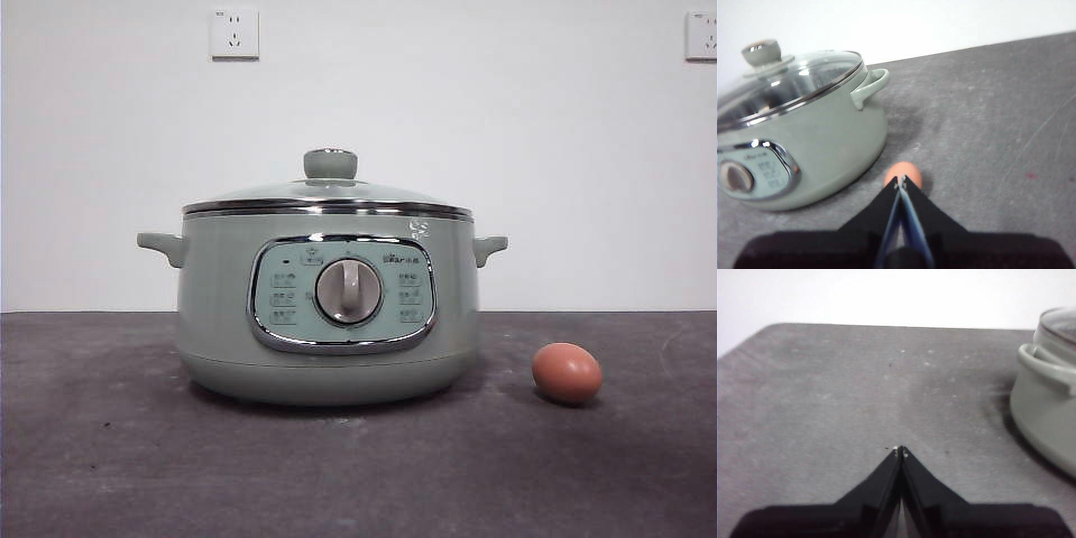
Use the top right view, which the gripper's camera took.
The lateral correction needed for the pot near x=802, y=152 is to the left.
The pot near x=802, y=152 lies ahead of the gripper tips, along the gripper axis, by 136 mm.
